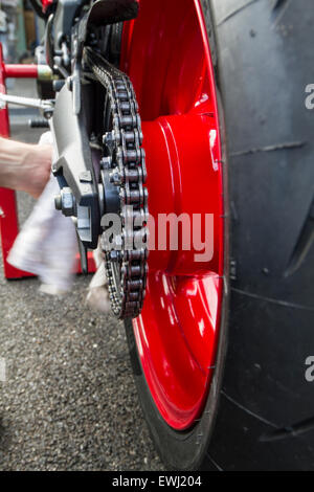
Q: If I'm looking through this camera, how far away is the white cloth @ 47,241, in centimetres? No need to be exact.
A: Depth: 72 cm.
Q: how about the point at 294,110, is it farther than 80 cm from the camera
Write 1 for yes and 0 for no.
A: 0
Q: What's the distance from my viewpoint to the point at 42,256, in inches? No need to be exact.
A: About 28 in from the camera.
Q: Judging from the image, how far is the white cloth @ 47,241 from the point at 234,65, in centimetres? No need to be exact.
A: roughly 33 cm
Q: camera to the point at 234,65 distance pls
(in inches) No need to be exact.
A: That's 18 in.
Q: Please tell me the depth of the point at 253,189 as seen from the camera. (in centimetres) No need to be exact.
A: That's 46 cm.
